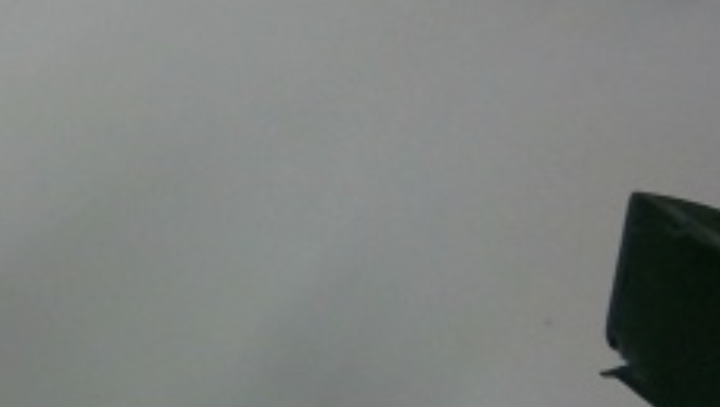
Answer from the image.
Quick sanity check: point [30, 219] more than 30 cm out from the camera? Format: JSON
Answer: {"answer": false}
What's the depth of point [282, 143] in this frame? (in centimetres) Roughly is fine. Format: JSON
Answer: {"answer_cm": 24}
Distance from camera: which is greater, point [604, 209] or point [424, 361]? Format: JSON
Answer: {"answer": "point [604, 209]"}
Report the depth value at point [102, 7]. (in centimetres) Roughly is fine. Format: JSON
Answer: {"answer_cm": 27}
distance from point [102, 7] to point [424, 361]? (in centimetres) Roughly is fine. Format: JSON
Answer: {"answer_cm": 19}
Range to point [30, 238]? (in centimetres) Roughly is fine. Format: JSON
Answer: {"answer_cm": 20}
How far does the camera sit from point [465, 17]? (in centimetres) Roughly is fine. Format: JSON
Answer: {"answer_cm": 29}
